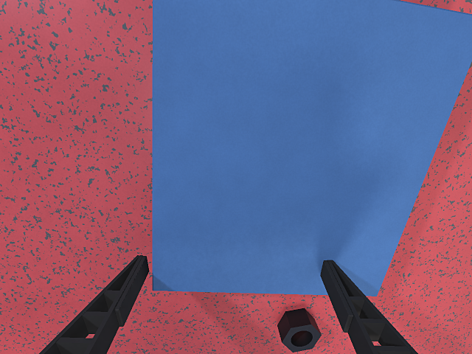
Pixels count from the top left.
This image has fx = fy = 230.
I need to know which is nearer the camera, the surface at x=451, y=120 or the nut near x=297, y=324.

It looks like the surface at x=451, y=120 is nearer.

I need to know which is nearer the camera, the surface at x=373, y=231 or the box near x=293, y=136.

It looks like the box near x=293, y=136 is nearer.

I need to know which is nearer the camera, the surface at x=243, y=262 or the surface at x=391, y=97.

It looks like the surface at x=391, y=97 is nearer.

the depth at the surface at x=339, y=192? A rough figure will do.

Roughly 12 cm from the viewpoint.

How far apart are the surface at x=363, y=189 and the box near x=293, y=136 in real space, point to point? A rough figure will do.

They're about 5 cm apart.

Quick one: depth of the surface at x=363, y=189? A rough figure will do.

12 cm from the camera.

